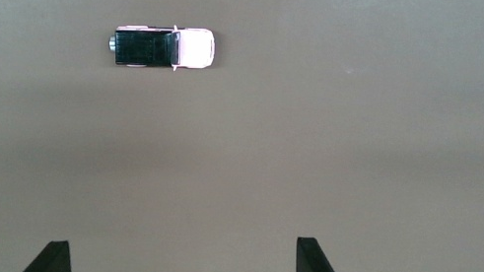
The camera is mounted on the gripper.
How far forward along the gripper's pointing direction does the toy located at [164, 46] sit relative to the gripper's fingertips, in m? 0.325 m
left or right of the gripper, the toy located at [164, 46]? left
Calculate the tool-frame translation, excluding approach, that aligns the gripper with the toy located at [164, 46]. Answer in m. left: 0.048 m, then up: 0.103 m
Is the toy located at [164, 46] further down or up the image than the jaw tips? up
